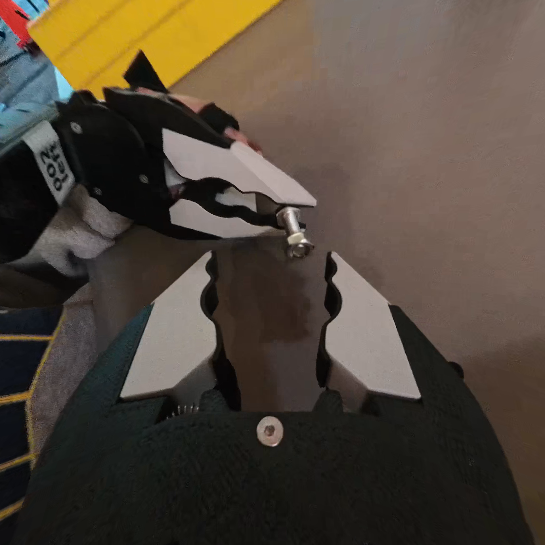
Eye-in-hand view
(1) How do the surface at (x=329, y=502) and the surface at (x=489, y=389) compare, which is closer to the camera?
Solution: The surface at (x=329, y=502).
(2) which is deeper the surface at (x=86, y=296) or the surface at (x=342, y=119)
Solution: The surface at (x=86, y=296).
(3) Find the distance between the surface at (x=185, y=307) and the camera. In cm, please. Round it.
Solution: Around 9 cm.
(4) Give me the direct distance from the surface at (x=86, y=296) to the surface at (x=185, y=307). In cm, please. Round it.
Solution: Around 22 cm.
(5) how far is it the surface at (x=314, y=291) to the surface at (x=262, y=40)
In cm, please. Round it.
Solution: Around 30 cm.
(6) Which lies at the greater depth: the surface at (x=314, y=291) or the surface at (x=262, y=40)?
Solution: The surface at (x=262, y=40).
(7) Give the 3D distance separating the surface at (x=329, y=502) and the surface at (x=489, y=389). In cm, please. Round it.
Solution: Around 14 cm.
